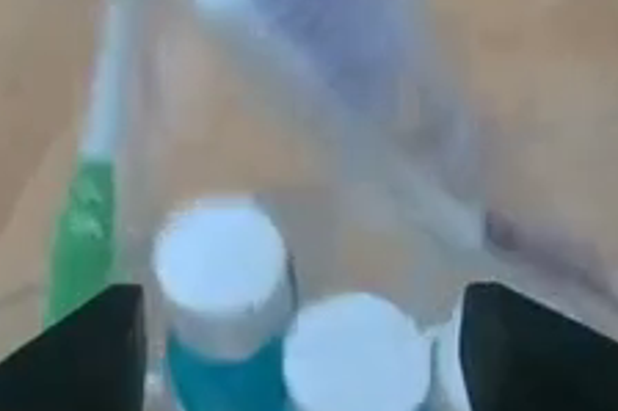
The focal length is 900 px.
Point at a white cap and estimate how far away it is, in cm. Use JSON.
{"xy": [354, 343], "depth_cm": 14.5}
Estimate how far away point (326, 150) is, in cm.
27.0
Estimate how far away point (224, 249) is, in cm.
14.9
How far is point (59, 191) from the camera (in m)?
0.274
